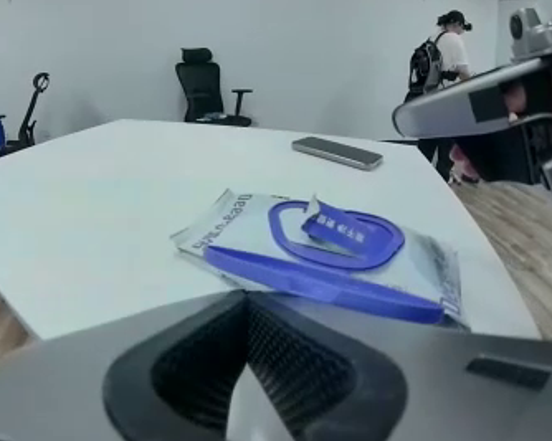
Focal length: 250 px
### Where in the image do you see an office chair, and how far from the camera (in mm)?
x=200, y=83, 2144mm

### How far into the scene is the surface at x=50, y=278, counting from the camera? I need it in mm. A rough figure will do. Just the number.
152

### Ranking the surface at x=468, y=205 and the surface at x=323, y=33 by distance from the camera, which comes out farther?
surface at x=323, y=33

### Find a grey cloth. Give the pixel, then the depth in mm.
no grey cloth visible

